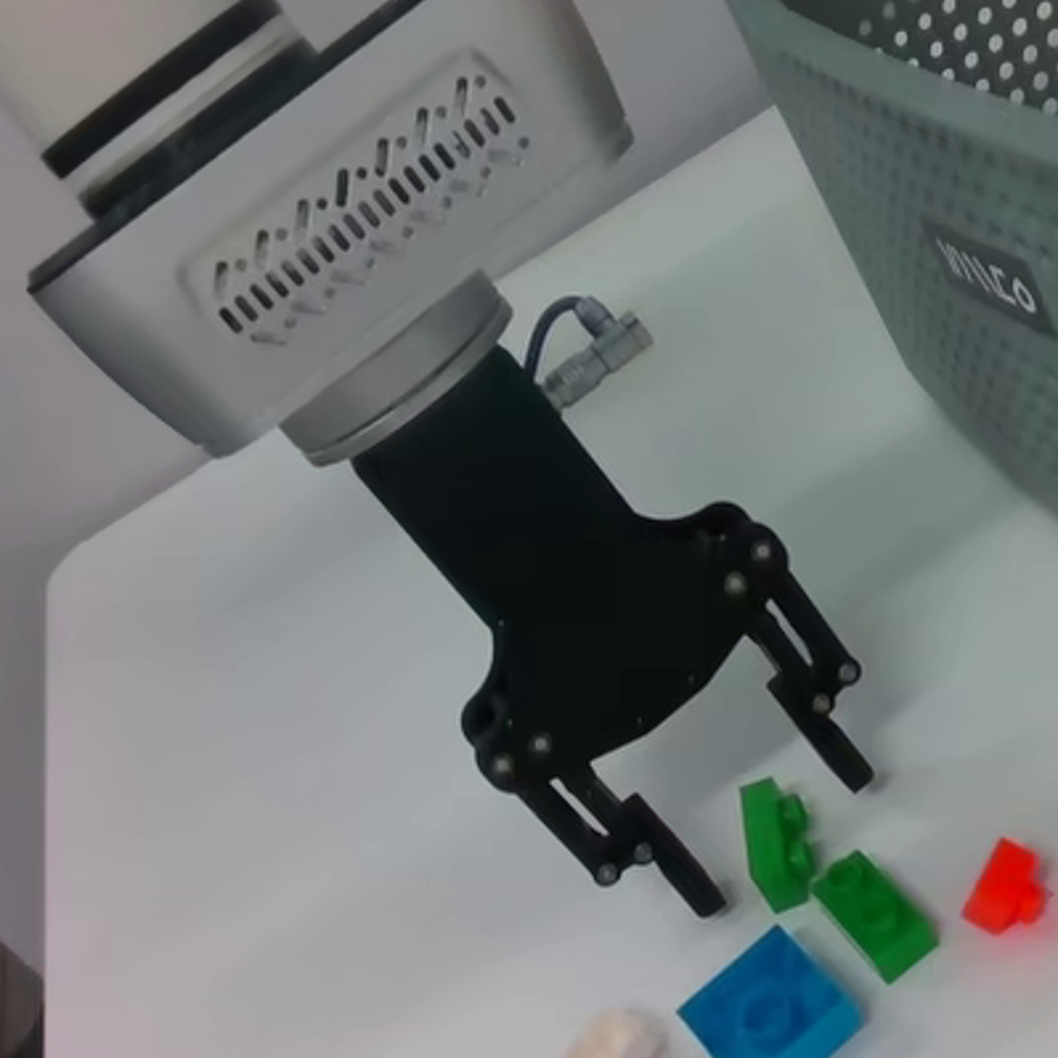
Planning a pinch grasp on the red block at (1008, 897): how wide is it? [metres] Something like 0.014 m.
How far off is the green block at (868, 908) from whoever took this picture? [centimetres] 37.8 cm, roughly.
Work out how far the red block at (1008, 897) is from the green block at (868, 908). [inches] My estimate is 1.4 in.
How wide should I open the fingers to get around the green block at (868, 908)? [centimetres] 1.5 cm wide.
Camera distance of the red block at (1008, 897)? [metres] It's 0.361 m away.
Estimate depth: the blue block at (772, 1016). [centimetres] I'd estimate 36.7 cm.
